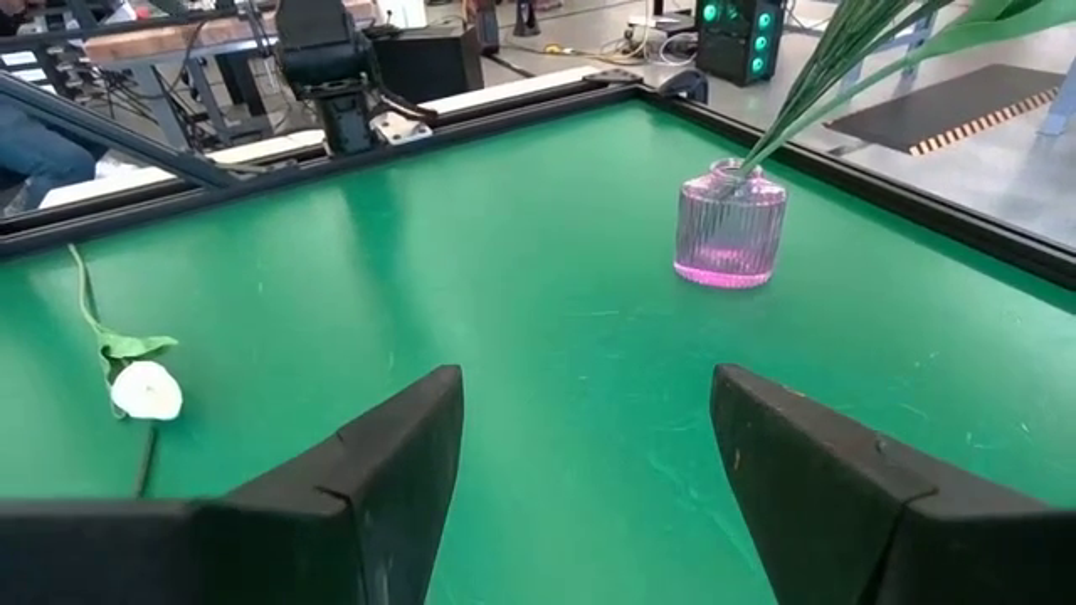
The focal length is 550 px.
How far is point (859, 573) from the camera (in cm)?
6.7
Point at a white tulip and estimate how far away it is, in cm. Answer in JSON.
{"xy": [147, 395], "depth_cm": 31.2}
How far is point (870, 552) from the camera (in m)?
0.07
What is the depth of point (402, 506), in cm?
6.9
